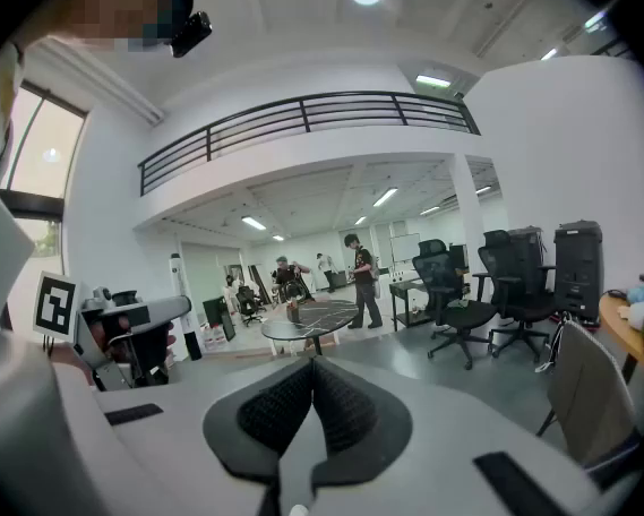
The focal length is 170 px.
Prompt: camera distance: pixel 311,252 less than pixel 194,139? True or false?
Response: False

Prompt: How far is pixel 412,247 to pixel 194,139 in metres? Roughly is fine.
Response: Approx. 7.1 meters

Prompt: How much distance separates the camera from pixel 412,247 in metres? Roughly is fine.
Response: Approx. 6.2 meters

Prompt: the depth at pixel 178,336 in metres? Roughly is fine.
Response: Approx. 2.7 meters

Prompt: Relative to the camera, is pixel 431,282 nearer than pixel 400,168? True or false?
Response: True

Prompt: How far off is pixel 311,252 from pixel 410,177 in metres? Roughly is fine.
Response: Approx. 4.0 meters

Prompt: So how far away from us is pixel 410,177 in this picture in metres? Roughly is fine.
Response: Approx. 3.7 meters

